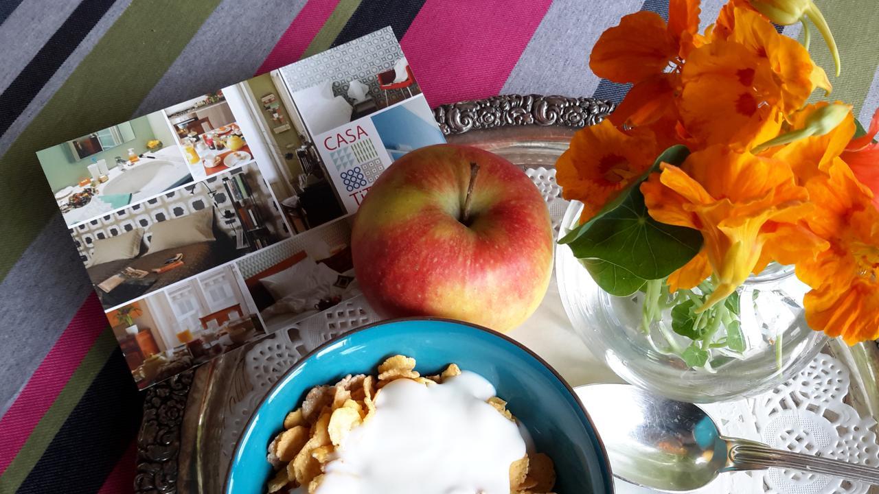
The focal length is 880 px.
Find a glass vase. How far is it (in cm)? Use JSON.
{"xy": [664, 346], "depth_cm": 32.1}
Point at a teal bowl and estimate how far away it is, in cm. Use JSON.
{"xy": [433, 355], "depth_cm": 32.1}
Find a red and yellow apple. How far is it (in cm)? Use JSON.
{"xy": [454, 239], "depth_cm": 31.4}
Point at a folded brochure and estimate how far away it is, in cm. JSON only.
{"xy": [237, 210], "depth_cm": 38.5}
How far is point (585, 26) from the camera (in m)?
0.454
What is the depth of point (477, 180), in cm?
32.9
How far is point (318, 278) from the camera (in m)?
0.379
